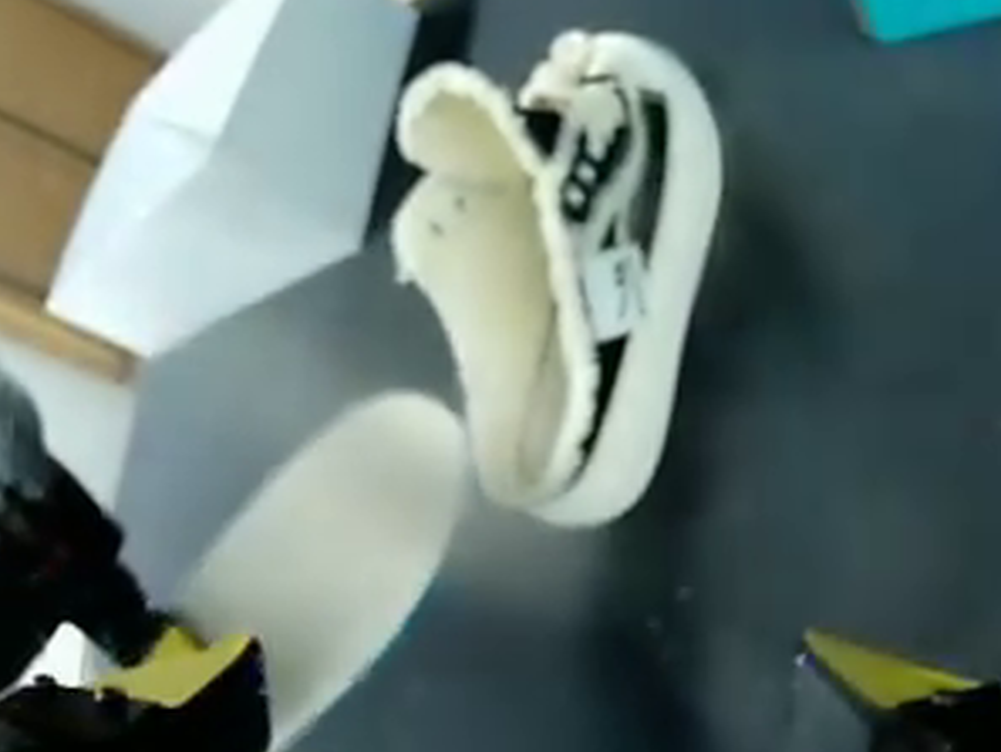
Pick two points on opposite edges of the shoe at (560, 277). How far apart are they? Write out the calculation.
True size ≈ 13.5 cm
Opposite edges: (404, 272), (700, 282)
Apparent size = √((700 − 404)² + (282 − 272)²) = 296 px
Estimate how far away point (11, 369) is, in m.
1.247
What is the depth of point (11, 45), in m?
1.150
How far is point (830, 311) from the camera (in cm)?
28.3
